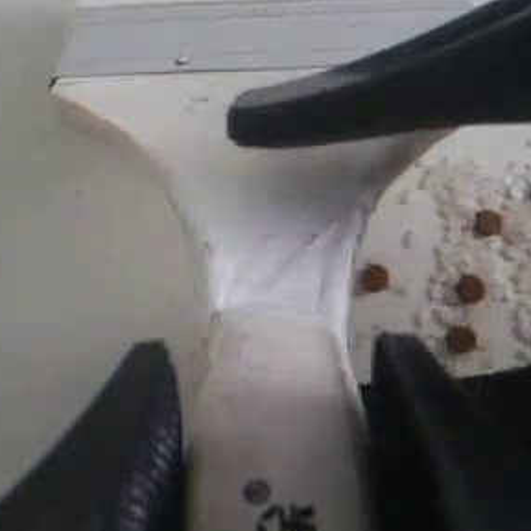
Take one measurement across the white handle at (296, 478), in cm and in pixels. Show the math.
Physical span ~ 1.9 cm
Opposite edges: (188, 478), (365, 478)
Apparent span = 365 - 188 = 177 px
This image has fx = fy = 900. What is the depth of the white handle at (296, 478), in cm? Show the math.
Distance = focal length * physical span / apparent span = 900 * 1.9 / 177 = 9.7 cm
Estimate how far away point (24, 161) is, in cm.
26.2
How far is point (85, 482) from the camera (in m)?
0.083
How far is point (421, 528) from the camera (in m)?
0.089
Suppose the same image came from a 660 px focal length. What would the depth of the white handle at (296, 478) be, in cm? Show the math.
Distance = focal length * physical span / apparent span = 660 * 1.9 / 177 = 7.1 cm
